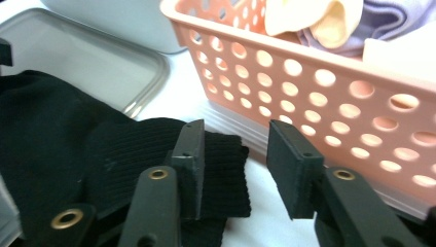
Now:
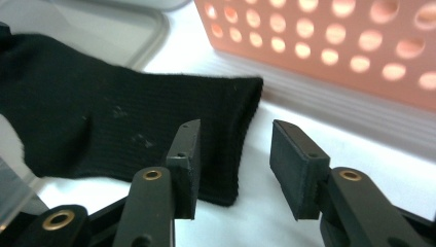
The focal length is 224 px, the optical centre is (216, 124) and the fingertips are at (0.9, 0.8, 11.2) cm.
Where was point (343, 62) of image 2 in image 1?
[326, 124]
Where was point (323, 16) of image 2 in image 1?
[307, 83]
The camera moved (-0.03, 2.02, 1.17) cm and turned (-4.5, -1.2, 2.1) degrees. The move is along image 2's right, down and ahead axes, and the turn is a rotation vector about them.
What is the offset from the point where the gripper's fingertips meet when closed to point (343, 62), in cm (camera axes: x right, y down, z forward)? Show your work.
Match in image 1: (326, 124)
Lens distortion: small
With the camera's turn undone = (326, 124) rotated by (4.5, 1.2, -2.1) degrees = (332, 102)
Disparity in y = 102 - 62 = 40 px
Pixels from centre = 102 - 124 = -22 px
Depth = (focal length × move down - pixels from centre × move ahead) / disparity = (224 × 2.02 - (-22) × 1.17) / 40 = (452.48 - (-25.74)) / 40 = 478.22 / 40 = 12.0 cm
Right of the camera = (x - centre x) × depth / focal length = (343 - 216) × 12.0 / 224 = 6.8 cm
Down from the camera = (y - centre y) × depth / focal length = (62 - 124) × 12.0 / 224 = -3.3 cm
Offset = (right, down, depth) - fingertips = (6.8, -3.3, 12.0) - (0.9, 0.8, 11.2) = (5.9, -4.1, 0.8) cm
Between the fingers? no
